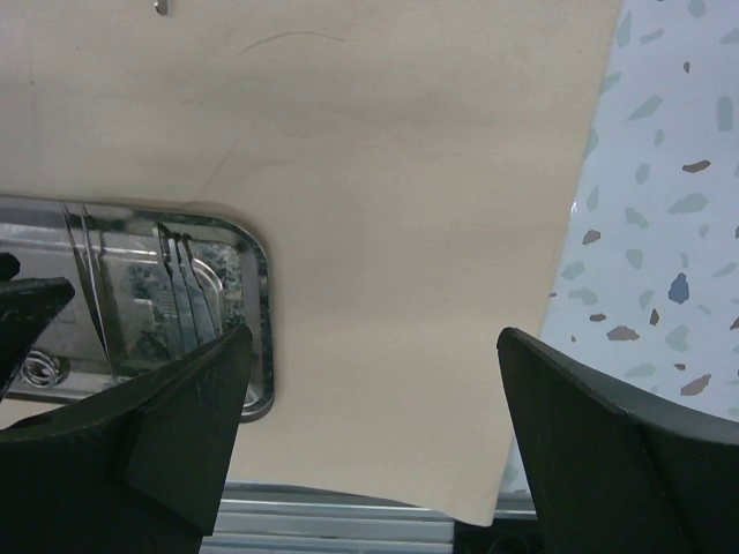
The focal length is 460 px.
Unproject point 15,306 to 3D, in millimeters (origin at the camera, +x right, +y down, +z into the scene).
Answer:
(-166, 10, 205)

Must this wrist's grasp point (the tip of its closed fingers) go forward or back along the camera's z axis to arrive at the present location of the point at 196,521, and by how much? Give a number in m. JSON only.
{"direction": "back", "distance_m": 0.044}

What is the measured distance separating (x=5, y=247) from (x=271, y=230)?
0.601 ft

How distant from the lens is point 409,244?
281 millimetres

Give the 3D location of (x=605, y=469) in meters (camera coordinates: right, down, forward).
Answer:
(0.041, 0.033, 0.081)

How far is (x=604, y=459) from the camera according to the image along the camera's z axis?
0.266ft

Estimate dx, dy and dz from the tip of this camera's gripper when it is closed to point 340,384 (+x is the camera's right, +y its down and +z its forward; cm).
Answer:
(-2.7, 5.6, 18.2)

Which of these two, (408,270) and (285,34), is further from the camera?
(408,270)

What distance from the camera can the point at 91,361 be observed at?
0.34 meters

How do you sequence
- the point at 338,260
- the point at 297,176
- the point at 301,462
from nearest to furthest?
the point at 297,176
the point at 338,260
the point at 301,462

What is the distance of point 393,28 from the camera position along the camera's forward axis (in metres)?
0.23

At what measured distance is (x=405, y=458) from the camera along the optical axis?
0.36 meters

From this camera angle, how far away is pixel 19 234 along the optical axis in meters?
0.29

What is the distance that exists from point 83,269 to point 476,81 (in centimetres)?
27.5

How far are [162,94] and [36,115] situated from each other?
0.08 m

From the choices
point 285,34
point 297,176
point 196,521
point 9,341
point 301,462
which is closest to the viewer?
point 196,521

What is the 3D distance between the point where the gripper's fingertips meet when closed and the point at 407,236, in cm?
13.9

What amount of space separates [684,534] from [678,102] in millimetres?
247

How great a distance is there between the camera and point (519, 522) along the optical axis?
1.272 feet

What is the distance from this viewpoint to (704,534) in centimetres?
6.0

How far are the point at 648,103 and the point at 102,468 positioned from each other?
0.923 feet

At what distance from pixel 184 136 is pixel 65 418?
8.68 inches

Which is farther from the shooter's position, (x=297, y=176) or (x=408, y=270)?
(x=408, y=270)

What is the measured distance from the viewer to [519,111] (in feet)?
0.80

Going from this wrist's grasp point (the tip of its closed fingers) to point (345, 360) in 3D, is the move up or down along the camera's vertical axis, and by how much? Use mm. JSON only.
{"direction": "down", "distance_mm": 36}

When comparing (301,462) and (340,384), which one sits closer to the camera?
(340,384)

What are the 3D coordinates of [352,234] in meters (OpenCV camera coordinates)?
(-0.016, -0.030, 0.280)
